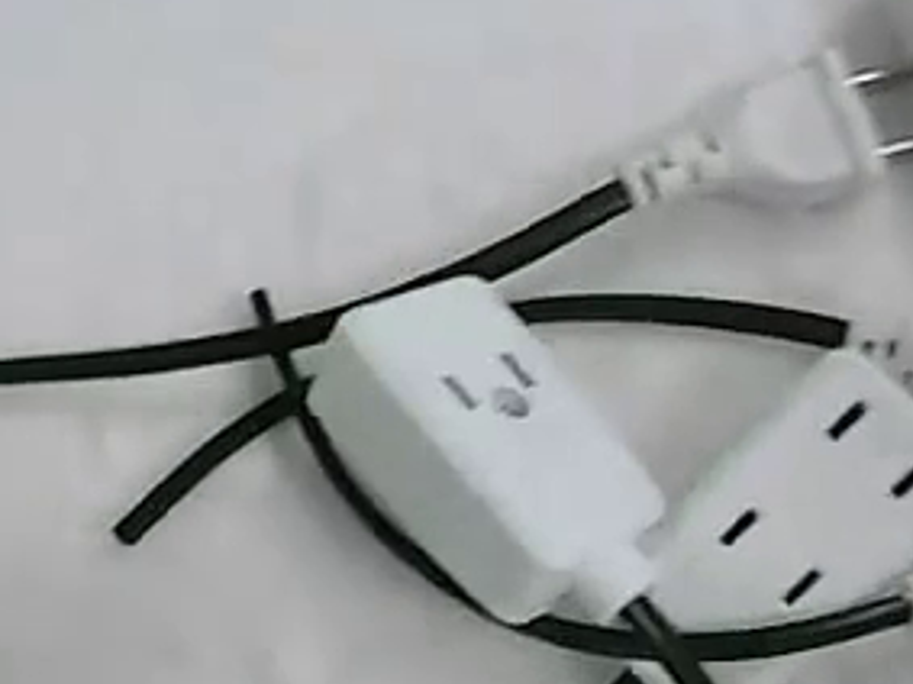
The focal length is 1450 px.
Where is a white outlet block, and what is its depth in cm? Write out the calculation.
Location: (850, 479)
Edges: (736, 449), (875, 588)
Apparent size = sqrt((875 - 736)^2 + (588 - 449)^2) = 197 px
Actual size: about 2.8 cm
Distance from the camera = focal length * actual size / apparent size = 1450 * 2.8 / 197 = 20.6 cm
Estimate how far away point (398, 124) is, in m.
0.25
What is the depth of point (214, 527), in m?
0.24
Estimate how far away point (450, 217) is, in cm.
24.3
